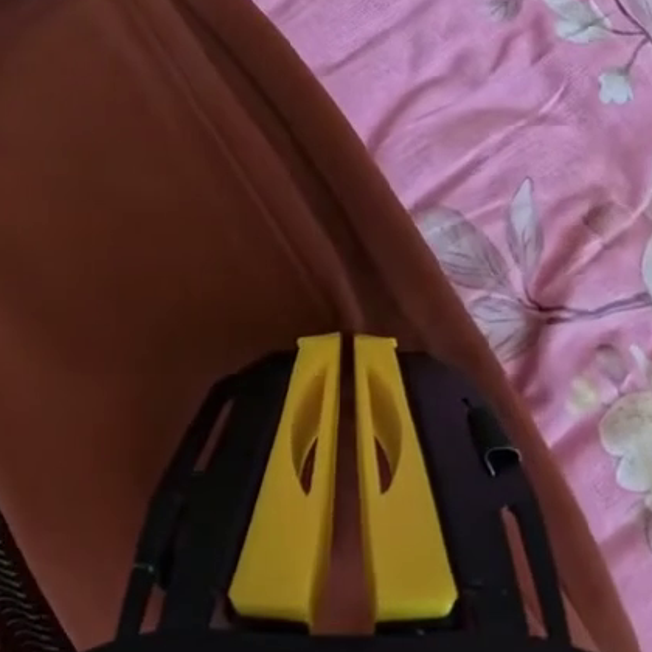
Prompt: Out of point 390,75 and point 582,475, which one is the farther away?
Response: Point 390,75

Prompt: Out of point 305,126 and point 432,387, which one is the farther away?
Response: Point 305,126

Prompt: Out of point 601,101 and point 604,547, which one is the farther away?
Response: Point 601,101

Prompt: Please tell me the depth of point 558,106 as seen from the camera. A rough figure will do.
Response: Approx. 15 centimeters

Prompt: How far is it from point 432,387 over to point 558,106? A rough figure will do.
Response: Approx. 14 centimeters

